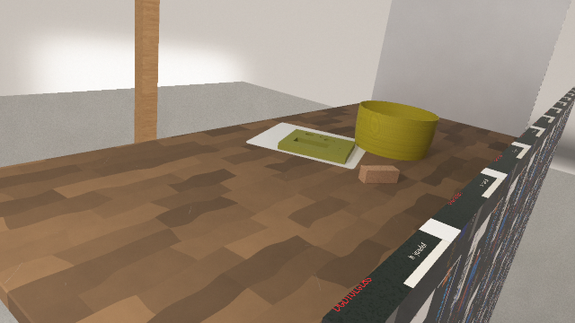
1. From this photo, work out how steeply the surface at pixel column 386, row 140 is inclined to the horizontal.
Approx. 86 deg
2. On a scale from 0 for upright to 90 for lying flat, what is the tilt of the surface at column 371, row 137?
Approx. 5 deg
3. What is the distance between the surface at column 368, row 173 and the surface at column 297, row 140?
Approx. 29.2 cm
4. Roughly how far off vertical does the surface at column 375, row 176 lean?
Approx. 0 deg
